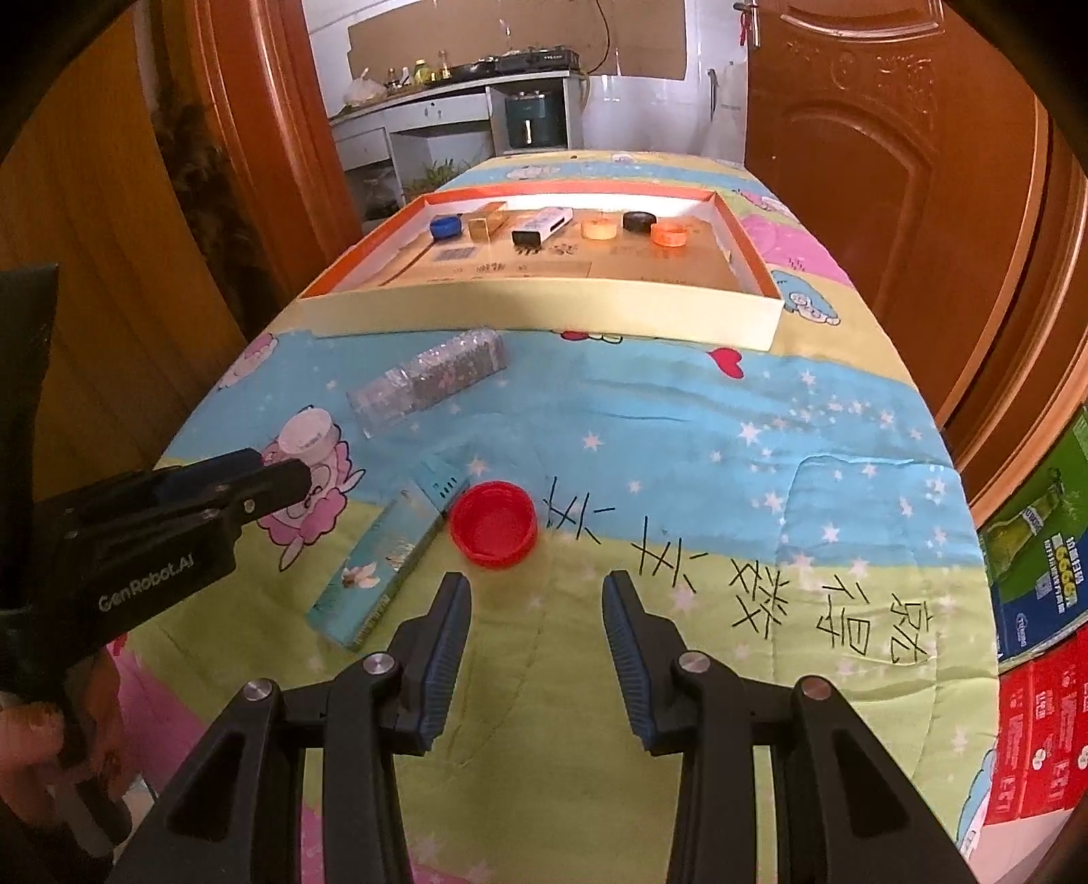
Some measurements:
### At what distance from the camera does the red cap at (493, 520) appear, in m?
0.151 m or so.

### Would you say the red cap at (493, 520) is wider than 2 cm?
yes

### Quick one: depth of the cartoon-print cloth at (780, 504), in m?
Estimated at 0.146 m.

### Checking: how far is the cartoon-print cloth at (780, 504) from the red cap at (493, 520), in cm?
Best guess: 11.3 cm.

